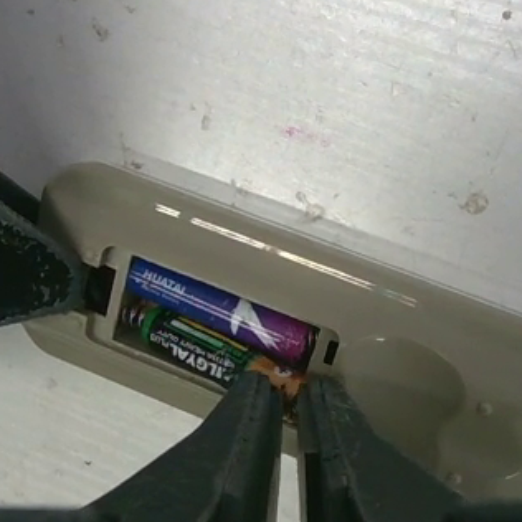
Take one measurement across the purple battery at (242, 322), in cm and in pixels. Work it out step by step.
True span ≈ 4.4 cm
Edges: (127, 276), (311, 350)
Span in pixels = √((311 - 127)² + (350 - 276)²) = 198 px
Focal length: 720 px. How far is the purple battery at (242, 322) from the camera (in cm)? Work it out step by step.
Distance from the camera = focal length · true span / span in pixels = 720 · 4.4 / 198 = 16.0 cm
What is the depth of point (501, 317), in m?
0.149
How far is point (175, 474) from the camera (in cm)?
9.0
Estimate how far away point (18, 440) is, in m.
0.205
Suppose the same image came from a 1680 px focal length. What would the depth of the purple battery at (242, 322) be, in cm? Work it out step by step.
Distance from the camera = focal length · true span / span in pixels = 1680 · 4.4 / 198 = 37.3 cm
